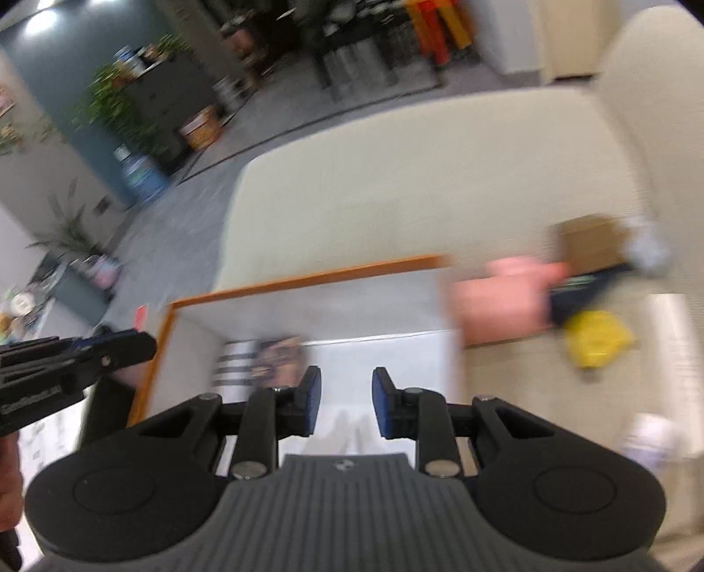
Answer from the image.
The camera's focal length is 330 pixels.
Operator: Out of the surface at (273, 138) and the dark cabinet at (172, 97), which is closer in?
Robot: The surface at (273, 138).
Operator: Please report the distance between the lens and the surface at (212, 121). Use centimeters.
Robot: 258.8 centimeters.
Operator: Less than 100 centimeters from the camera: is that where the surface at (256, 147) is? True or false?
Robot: False.
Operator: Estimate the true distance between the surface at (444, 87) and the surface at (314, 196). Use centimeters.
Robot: 157.1 centimeters.
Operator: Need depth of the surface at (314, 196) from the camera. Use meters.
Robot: 0.391 meters.
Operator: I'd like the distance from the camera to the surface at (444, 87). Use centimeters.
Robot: 147.6 centimeters.
